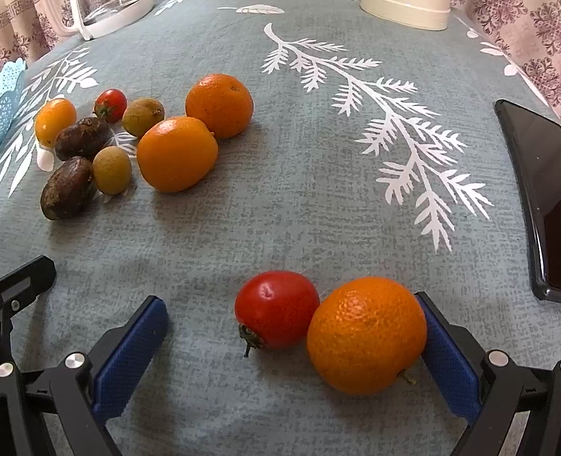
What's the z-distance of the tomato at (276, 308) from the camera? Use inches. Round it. 4 in
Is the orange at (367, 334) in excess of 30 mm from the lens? Yes
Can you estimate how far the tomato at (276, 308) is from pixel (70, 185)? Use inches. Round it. 5 in
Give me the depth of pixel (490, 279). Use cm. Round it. 11 cm
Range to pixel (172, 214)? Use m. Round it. 0.14 m
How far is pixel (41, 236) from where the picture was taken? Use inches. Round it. 5 in
